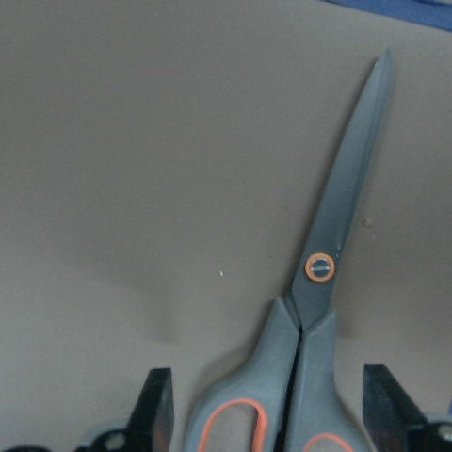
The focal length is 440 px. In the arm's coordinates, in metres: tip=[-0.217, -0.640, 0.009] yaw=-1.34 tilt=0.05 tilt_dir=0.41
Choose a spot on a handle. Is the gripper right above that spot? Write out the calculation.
Handle: pixel (257, 385)
Going straight down, the gripper lands at: (265, 381)
Offset right in the picture ≈ -0.002 m
Offset up in the picture ≈ -0.001 m
Picture right, in the arm's axes = (cos(yaw), sin(yaw)) = (cos(-1.34), sin(-1.34)) = (0.229, -0.973)
Picture up, in the arm's axes = (-sin(yaw), cos(yaw)) = (0.973, 0.229)
Move = offset right × picture right + offset up × picture up = -0.002 × (0.229, -0.973) + (-0.001) × (0.973, 0.229) = (-0.001, 0.002) m
Target = tip + move = (-0.217, -0.640) + (-0.001, 0.002) = (-0.218, -0.638) m
Distance to move = √((-0.001)² + 0.002²) = 0.002 m
Lined up (within 0.02 m)? 0.002 < 0.02, so yes
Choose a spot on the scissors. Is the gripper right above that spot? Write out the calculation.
Scissors: pixel (291, 364)
Going straight down, the gripper lands at: (265, 381)
Offset right in the picture ≈ 0.010 m
Offset up in the picture ≈ 0.006 m
Picture right, in the arm's axes = (cos(yaw), sin(yaw)) = (cos(-1.34), sin(-1.34)) = (0.229, -0.973)
Picture up, in the arm's axes = (-sin(yaw), cos(yaw)) = (0.973, 0.229)
Move = offset right × picture right + offset up × picture up = 0.010 × (0.229, -0.973) + 0.006 × (0.973, 0.229) = (0.008, -0.008) m
Target = tip + move = (-0.217, -0.640) + (0.008, -0.008) = (-0.209, -0.648) m
Distance to move = √(0.008² + (-0.008)²) = 0.011 m
Lined up (within 0.02 m)? 0.011 < 0.02, so yes
